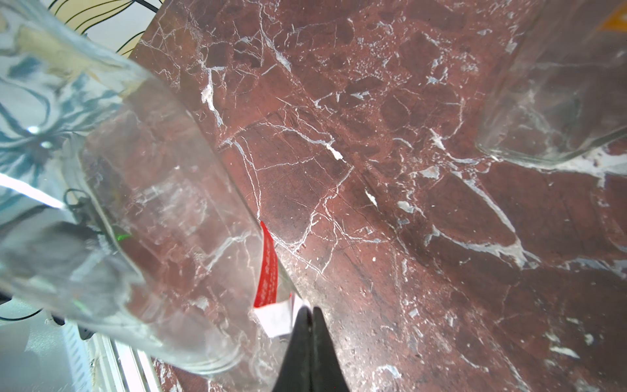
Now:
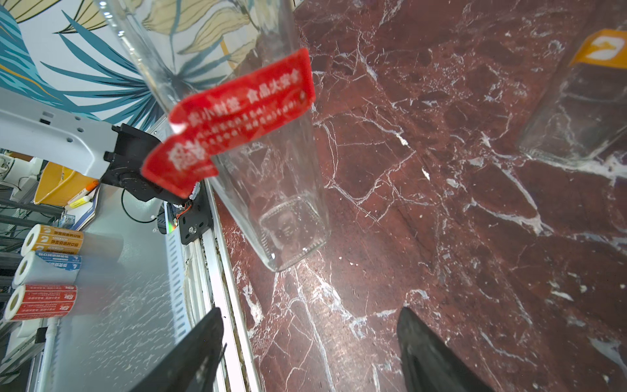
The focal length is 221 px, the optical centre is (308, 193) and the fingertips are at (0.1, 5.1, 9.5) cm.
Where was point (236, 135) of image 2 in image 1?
out of view
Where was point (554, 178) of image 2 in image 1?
[529, 184]
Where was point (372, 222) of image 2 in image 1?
[315, 275]
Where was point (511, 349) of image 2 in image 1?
out of view
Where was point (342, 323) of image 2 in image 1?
out of view
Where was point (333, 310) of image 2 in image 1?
out of view
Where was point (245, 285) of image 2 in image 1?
[172, 385]
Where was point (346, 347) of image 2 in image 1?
out of view
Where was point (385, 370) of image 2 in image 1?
out of view
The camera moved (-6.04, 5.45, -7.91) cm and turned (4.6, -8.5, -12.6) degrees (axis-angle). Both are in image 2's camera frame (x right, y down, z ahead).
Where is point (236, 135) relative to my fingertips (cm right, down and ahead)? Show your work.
In image 1: out of view, so can't triangulate
Depth ≈ 9.5 cm
Right of the camera ≈ -3.1 cm
Down from the camera ≈ -2.3 cm
From the fingertips = (right, down, depth) − fingertips = (-3.1, -2.3, 9.5) − (0.1, 5.1, 9.5) = (-3.2, -7.4, 0.0) cm
If I closed now, would that point be between the fingertips? no
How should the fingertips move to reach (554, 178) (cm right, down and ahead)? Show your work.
In image 1: (529, 184)
Lens distortion: small
Corrected for the turn = (529, 184) rotated by (-4.6, 8.5, 12.6) degrees = (603, 264)
Disparity in y = 264 − 178 = 86 px
Pixels from centre = 264 − 193 = 71 px
Depth = (focal length × move down − pixels from centre × move ahead) ÷ disparity = (221 × 5.45 − 71 × (-7.91)) ÷ 86 = (1204.45 − (-561.61)) ÷ 86 = 1766.06 ÷ 86 = 20.5 cm
Right of the camera = (x − centre x) × depth ÷ focal length = (554 − 308) × 20.5 ÷ 221 = 22.8 cm
Down from the camera = (y − centre y) × depth ÷ focal length = (178 − 193) × 20.5 ÷ 221 = -1.4 cm
From the fingertips = (right, down, depth) − fingertips = (22.8, -1.4, 20.5) − (0.1, 5.1, 9.5) = (22.7, -6.5, 11.0) cm
If I closed now, would that point be between the fingertips? no
